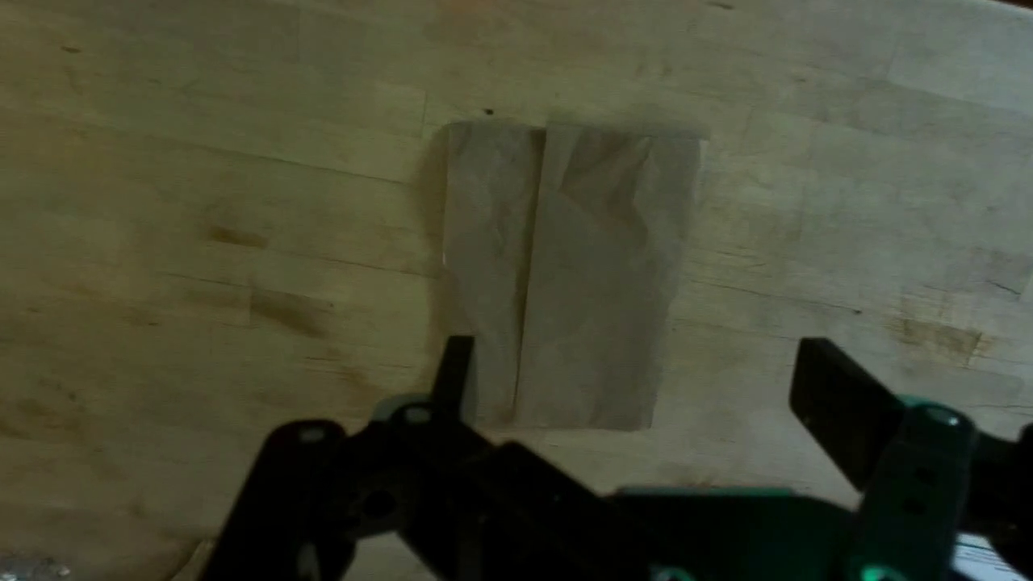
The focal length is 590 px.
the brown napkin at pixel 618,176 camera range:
29.8cm
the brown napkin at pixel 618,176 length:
16.7cm
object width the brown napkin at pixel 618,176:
8.0cm
